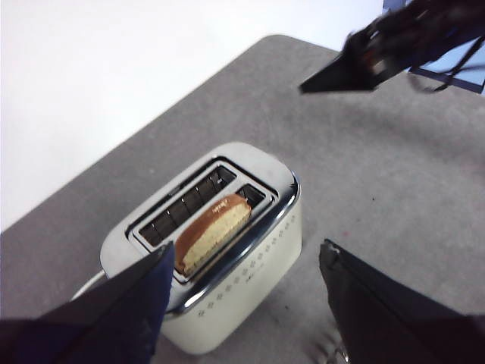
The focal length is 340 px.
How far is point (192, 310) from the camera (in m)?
0.37
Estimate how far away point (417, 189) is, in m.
0.62
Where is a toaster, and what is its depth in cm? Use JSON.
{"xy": [226, 288], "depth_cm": 39.8}
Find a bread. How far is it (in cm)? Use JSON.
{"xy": [212, 231], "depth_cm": 37.4}
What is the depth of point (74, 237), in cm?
66.7
